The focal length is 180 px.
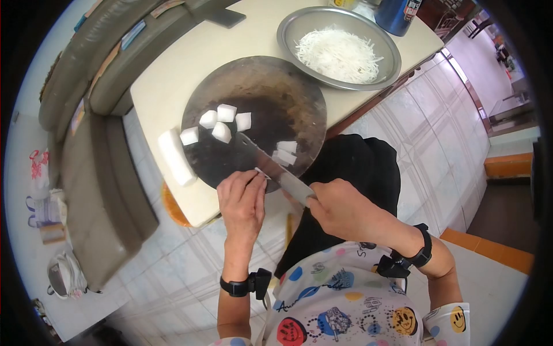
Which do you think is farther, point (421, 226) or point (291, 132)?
point (291, 132)

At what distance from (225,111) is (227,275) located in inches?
12.31

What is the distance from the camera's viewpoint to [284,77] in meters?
0.323

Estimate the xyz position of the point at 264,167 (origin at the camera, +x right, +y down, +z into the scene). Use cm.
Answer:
(-1.9, -2.6, 31.9)

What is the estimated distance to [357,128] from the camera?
78.7 cm

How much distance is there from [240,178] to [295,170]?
10.0 cm

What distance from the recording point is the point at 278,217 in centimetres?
83.1

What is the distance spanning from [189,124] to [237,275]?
32.7 cm

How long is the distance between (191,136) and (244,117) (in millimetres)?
119

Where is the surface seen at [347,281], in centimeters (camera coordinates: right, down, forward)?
(13.3, 18.3, 27.3)

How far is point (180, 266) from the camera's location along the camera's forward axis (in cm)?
90.7

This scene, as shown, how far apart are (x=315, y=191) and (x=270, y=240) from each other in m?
0.659

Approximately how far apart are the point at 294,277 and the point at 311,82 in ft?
1.304

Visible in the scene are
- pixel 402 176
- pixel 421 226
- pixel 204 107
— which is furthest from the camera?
pixel 402 176

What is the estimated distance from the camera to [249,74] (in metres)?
0.330

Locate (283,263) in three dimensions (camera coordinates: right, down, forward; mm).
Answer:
(21, 211, 431)

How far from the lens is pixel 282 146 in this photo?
317 mm

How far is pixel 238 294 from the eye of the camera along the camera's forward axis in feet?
0.953

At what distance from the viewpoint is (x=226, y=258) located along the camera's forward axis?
301mm

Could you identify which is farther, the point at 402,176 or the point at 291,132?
the point at 402,176

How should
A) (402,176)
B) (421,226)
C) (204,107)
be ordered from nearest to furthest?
1. (421,226)
2. (204,107)
3. (402,176)

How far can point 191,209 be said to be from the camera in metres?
0.381
